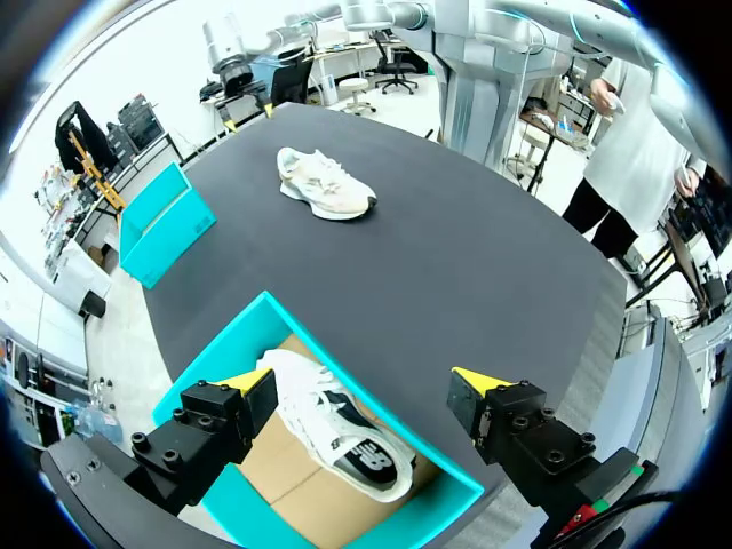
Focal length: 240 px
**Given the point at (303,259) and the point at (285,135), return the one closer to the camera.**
The point at (303,259).

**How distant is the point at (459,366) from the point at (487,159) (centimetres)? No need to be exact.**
Around 95 cm.

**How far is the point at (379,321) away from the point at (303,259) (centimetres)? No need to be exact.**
Around 21 cm.

